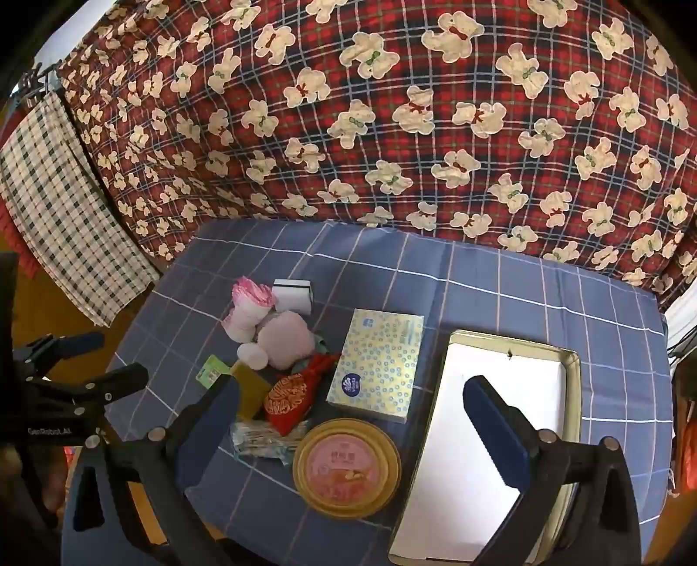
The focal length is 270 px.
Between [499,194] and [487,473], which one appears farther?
[499,194]

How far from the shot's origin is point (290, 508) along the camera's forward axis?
251 millimetres

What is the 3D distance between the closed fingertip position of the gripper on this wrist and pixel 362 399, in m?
0.171

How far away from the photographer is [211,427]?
0.256ft

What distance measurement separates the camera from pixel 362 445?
25.2 centimetres

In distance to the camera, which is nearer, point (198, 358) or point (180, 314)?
point (198, 358)

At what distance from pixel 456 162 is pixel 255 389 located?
431 millimetres

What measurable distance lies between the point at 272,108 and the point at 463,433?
0.550 metres

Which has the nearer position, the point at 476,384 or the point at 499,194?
the point at 476,384

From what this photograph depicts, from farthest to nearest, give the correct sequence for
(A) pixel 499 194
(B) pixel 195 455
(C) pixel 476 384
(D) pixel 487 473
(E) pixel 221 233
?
(E) pixel 221 233 → (A) pixel 499 194 → (D) pixel 487 473 → (C) pixel 476 384 → (B) pixel 195 455

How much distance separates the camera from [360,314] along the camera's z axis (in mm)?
351

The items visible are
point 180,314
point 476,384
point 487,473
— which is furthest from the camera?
point 180,314

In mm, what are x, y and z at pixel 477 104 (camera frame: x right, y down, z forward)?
(166, -256, 256)

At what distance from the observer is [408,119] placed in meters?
0.308

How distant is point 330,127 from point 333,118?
1.8cm

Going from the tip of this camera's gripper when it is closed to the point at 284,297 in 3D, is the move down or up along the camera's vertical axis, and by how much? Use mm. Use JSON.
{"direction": "up", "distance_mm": 37}

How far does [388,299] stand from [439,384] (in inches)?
6.99

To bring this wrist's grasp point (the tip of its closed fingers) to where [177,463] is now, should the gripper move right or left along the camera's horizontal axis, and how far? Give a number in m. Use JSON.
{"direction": "left", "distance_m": 0.052}

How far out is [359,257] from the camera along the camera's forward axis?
0.487 m

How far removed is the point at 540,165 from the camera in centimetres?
29.5

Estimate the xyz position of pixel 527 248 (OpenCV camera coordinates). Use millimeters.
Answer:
(341, -96, 432)

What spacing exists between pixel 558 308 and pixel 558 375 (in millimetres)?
133

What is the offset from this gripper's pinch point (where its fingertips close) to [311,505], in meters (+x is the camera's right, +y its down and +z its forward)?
(-0.044, 0.188, 0.093)

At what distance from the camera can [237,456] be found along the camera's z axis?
29.6 centimetres

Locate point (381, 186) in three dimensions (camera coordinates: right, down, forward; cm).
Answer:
(5.2, -19.0, 42.9)

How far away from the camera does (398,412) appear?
266 mm

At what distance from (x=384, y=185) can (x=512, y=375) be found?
35.9cm
